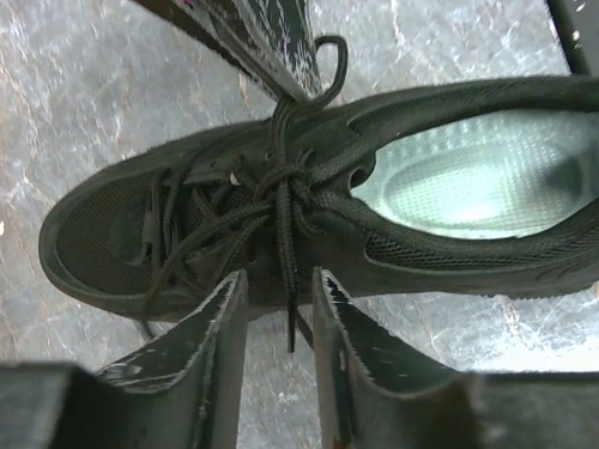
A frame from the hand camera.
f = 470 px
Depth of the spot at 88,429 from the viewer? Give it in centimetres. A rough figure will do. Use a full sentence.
The distance from the camera to the spot at 88,429 is 4 cm.

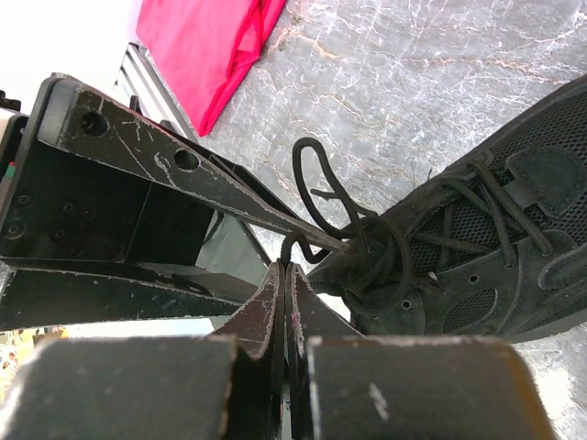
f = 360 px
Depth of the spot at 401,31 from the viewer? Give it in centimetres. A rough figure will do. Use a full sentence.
The distance from the camera to the spot at 401,31 is 27 cm.

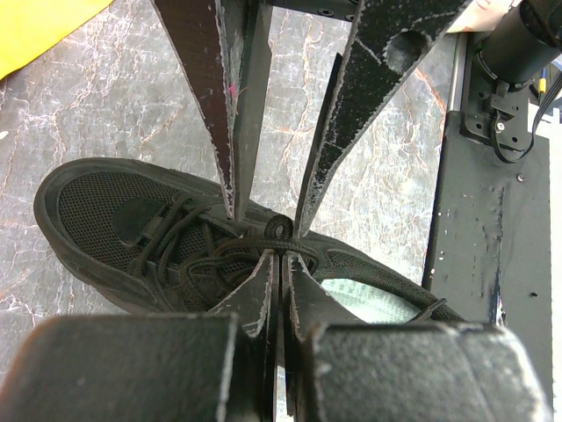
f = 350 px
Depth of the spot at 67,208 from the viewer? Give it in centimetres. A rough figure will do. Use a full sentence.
The distance from the camera to the spot at 67,208 is 19 cm.

